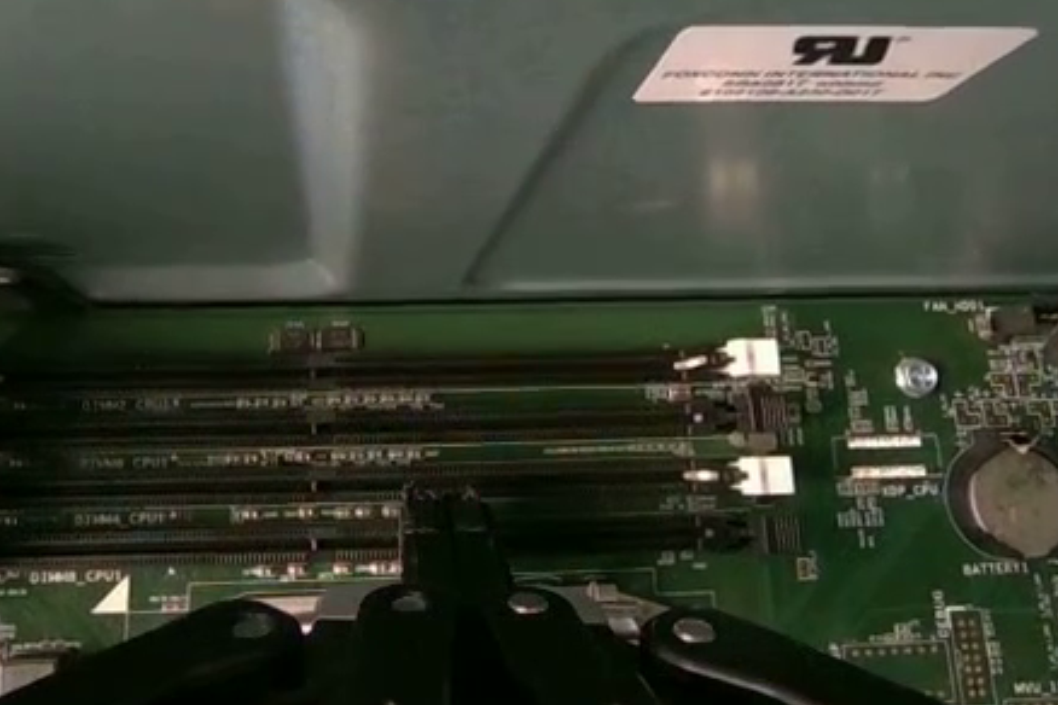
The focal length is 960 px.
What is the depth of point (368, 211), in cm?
13.0
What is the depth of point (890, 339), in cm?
19.4
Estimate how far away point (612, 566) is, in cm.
17.9
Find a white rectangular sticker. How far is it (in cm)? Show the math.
Location: (711, 63)
Edge pixels: (655, 65), (986, 65)
Span in pixels = 986 - 655 = 331 px
True span ≈ 3.1 cm
Depth = focal length × true span / span in pixels = 960 × 3.1 / 331 = 9.0 cm
